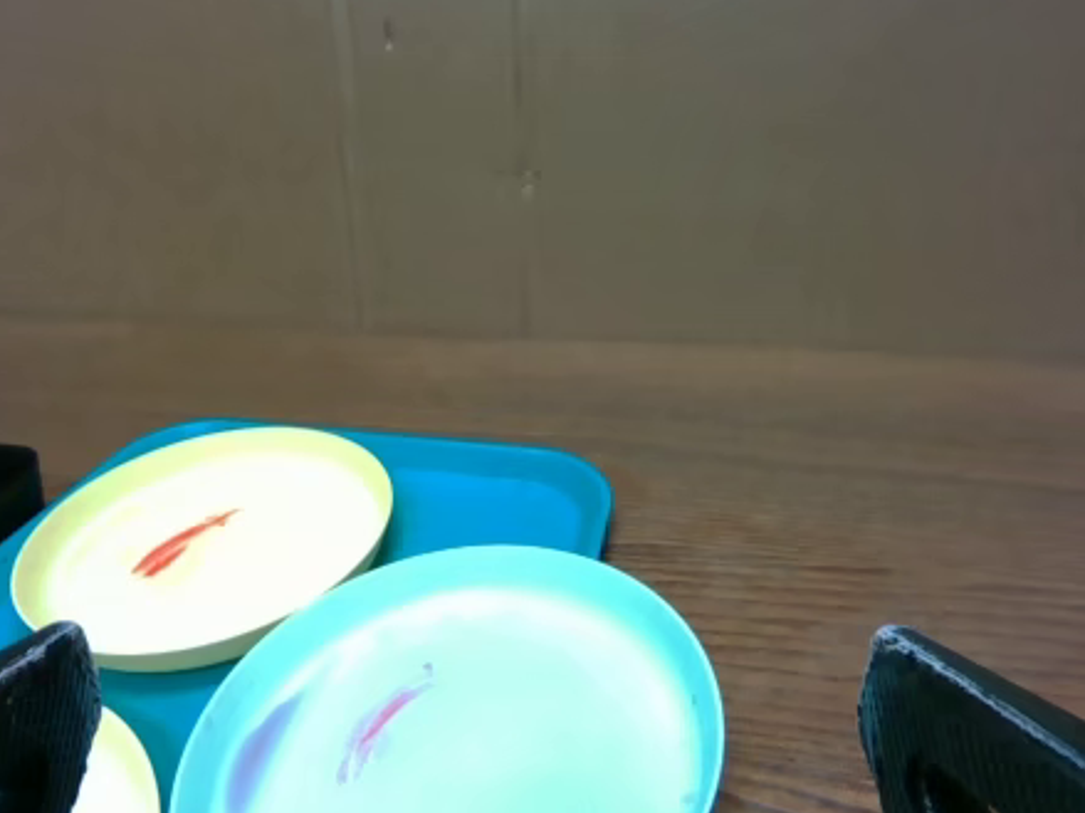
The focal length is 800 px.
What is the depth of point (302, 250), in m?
0.681
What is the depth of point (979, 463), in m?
0.438
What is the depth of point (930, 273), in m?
0.541
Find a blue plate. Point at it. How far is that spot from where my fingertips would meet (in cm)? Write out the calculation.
Where the fingertips would meet: pixel (473, 669), depth ≈ 9.5 cm
Blue plate: pixel (485, 688), depth ≈ 31.0 cm
Ahead = object depth - fingertip depth = 31.0 - 9.5 = 21.5 cm
Right of the fingertips ≈ 0.4 cm
Down from the fingertips ≈ 8.6 cm
Straight-line distance = sqrt(ahead^2 + right^2 + down^2) = sqrt(21.5^2 + 0.4^2 + 8.6^2) = 23.2 cm
